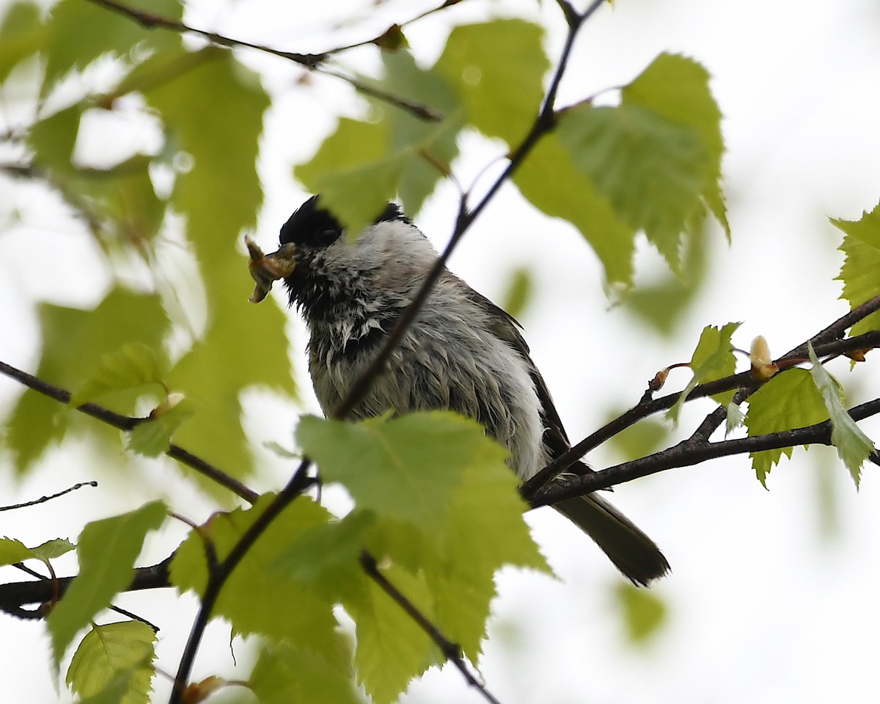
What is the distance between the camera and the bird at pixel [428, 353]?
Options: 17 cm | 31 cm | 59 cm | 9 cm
31 cm
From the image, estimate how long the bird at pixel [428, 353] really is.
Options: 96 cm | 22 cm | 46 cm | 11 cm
11 cm
